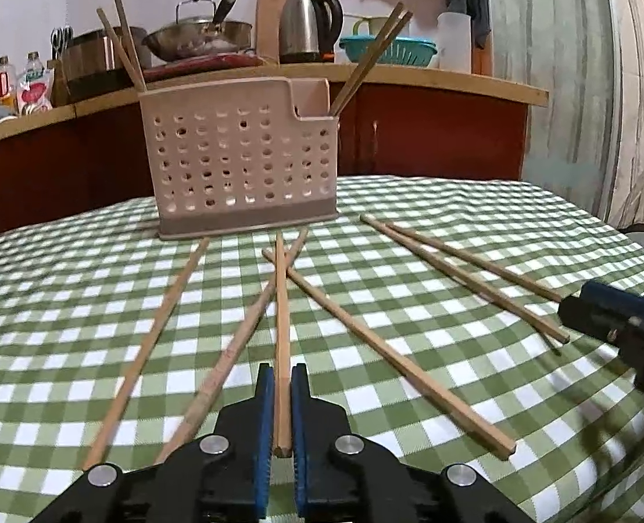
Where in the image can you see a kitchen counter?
(429, 77)

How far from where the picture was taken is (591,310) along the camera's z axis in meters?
0.14

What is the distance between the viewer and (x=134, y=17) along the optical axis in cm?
107.4

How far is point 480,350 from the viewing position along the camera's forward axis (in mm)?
190

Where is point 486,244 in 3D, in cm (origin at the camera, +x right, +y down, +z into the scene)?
(16.1, -1.9, 32.6)

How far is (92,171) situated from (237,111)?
30.03 inches

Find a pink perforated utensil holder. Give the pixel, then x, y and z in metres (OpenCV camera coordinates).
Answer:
[240, 161], at (-0.073, -0.092, 0.313)

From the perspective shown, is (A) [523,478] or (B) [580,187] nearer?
(A) [523,478]

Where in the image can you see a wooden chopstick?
(282, 318)

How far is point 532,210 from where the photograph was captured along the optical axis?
0.44 meters

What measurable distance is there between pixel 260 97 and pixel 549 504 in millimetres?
342

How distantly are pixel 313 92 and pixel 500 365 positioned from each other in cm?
31.5

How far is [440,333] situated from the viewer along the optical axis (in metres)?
0.20

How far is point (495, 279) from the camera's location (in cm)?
26.8

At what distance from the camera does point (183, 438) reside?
132mm

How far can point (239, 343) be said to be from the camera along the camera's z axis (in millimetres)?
189

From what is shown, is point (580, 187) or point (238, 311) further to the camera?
point (580, 187)

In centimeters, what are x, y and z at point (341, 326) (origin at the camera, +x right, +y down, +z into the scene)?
(1.2, 3.8, 21.2)

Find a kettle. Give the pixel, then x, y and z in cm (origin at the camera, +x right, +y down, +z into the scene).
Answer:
(310, 28), at (-1.4, -60.5, 78.7)

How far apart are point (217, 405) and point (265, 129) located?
24.1 cm

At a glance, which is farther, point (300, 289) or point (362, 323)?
point (300, 289)
